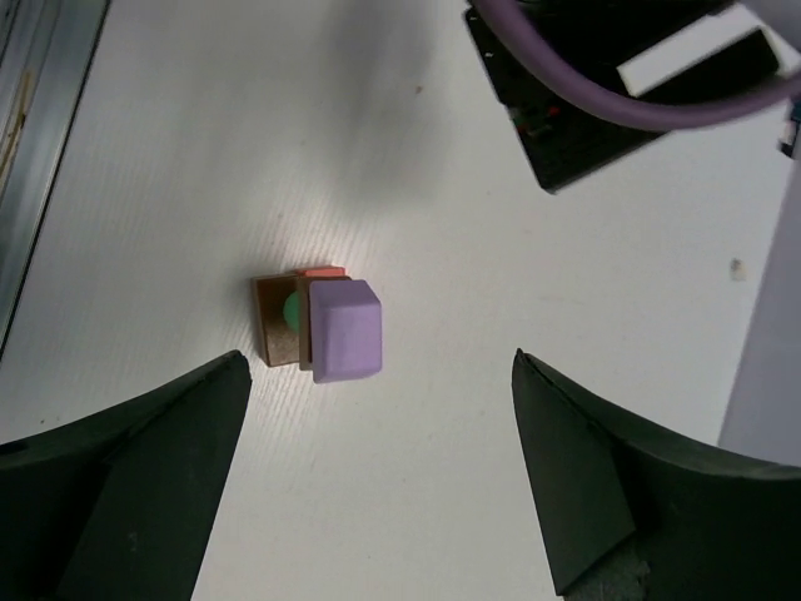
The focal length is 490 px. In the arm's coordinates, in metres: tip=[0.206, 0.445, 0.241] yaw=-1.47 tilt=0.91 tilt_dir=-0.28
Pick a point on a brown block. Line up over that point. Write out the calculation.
Brown block: at (270, 291)
Going straight down, the gripper lands at: (263, 313)
Gap right in the picture ≈ 0.006 m
Gap up in the picture ≈ 0.016 m
Picture right, in the arm's axes = (cos(yaw), sin(yaw)) = (cos(-1.47), sin(-1.47)) = (0.101, -0.995)
Picture up, in the arm's axes = (-sin(yaw), cos(yaw)) = (0.995, 0.101)
Move = gap right × picture right + gap up × picture up = 0.006 × (0.101, -0.995) + 0.016 × (0.995, 0.101) = (0.017, -0.004) m
Target = tip + move = (0.206, 0.445) + (0.017, -0.004) = (0.223, 0.441) m
Distance to move = √(0.017² + (-0.004)²) = 0.017 m
Lined up to begin with (within 0.02 m)? 0.017 < 0.02, so yes
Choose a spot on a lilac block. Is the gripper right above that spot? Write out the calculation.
Lilac block: at (343, 306)
Going straight down, the gripper lands at: (263, 313)
Gap right in the picture ≈ 0.018 m
Gap up in the picture ≈ 0.011 m
Picture right, in the arm's axes = (cos(yaw), sin(yaw)) = (cos(-1.47), sin(-1.47)) = (0.101, -0.995)
Picture up, in the arm's axes = (-sin(yaw), cos(yaw)) = (0.995, 0.101)
Move = gap right × picture right + gap up × picture up = 0.018 × (0.101, -0.995) + 0.011 × (0.995, 0.101) = (0.013, -0.017) m
Target = tip + move = (0.206, 0.445) + (0.013, -0.017) = (0.219, 0.428) m
Distance to move = √(0.013² + (-0.017)²) = 0.021 m
Lined up (within 0.02 m)? 0.021 ≥ 0.02, so no
